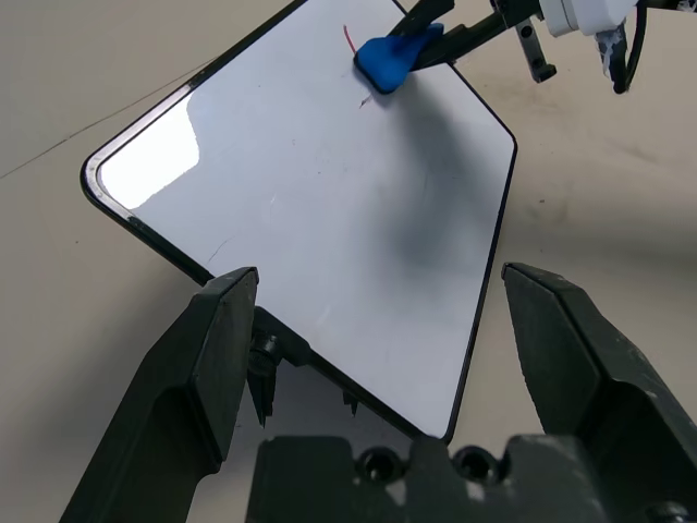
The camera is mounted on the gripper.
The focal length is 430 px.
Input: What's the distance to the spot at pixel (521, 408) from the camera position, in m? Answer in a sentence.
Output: The depth is 0.224 metres.
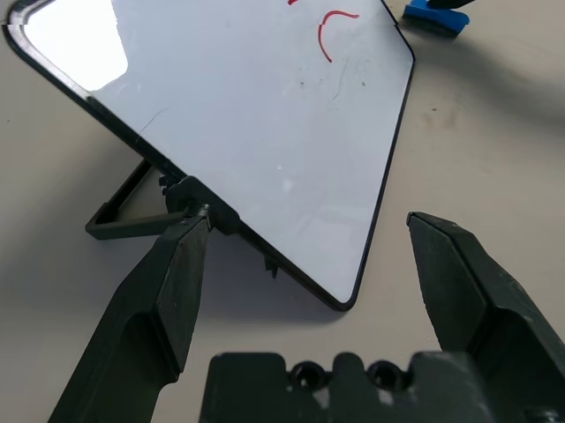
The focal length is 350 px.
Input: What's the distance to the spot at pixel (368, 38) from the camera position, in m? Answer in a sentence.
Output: The depth is 0.302 metres.
